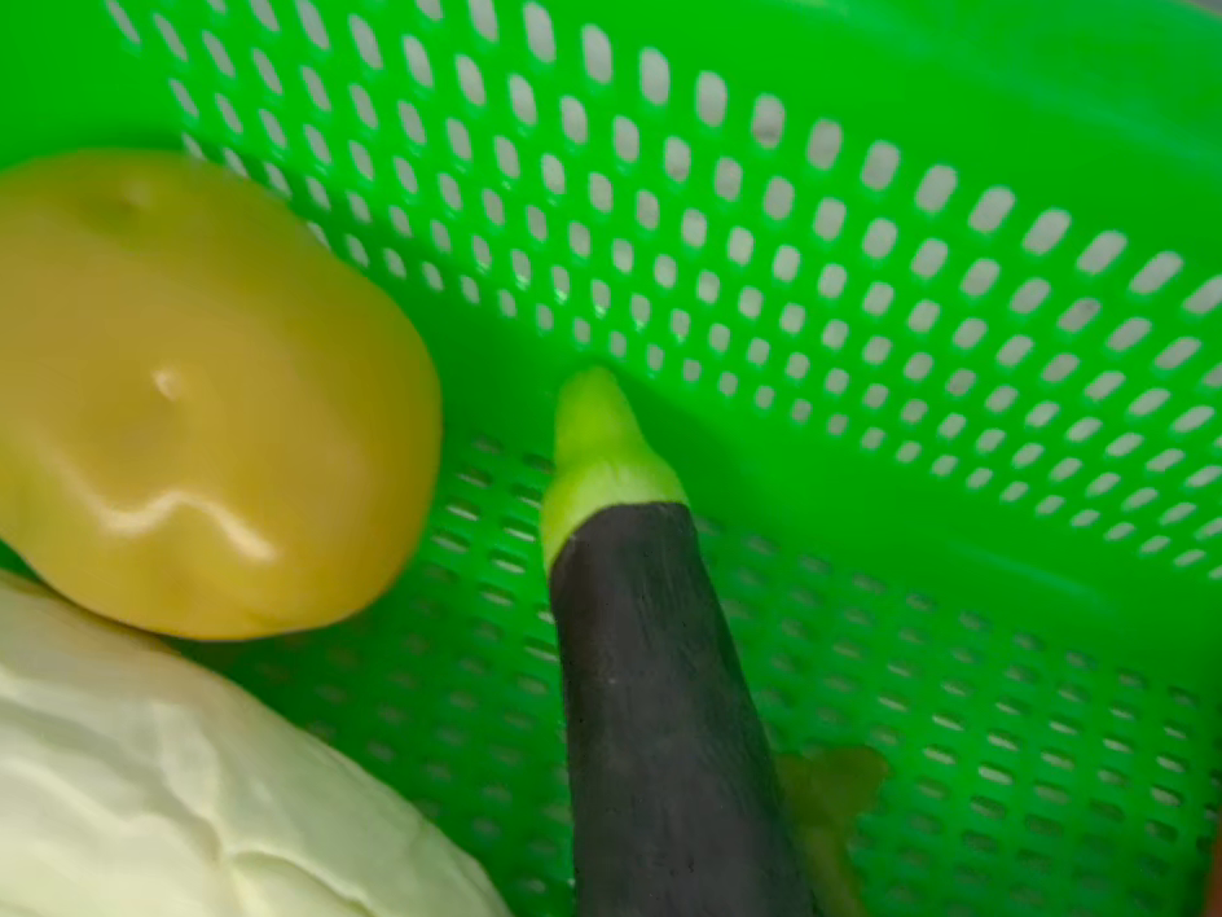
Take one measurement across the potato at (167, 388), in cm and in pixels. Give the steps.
Real size ≈ 6.3 cm
Opposite edges: (21, 555), (307, 230)
Size in the image = sqrt((307 - 21)^2 + (555 - 230)^2) = 433 px
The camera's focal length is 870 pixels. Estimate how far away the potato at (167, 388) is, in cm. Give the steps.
Distance = focal length * real size / size in the image = 870 * 6.3 / 433 = 12.7 cm
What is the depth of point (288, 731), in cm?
13.9
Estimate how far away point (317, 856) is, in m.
0.126
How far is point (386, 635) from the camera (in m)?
0.173
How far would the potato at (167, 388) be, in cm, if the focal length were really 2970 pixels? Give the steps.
Distance = focal length * real size / size in the image = 2970 * 6.3 / 433 = 43.2 cm
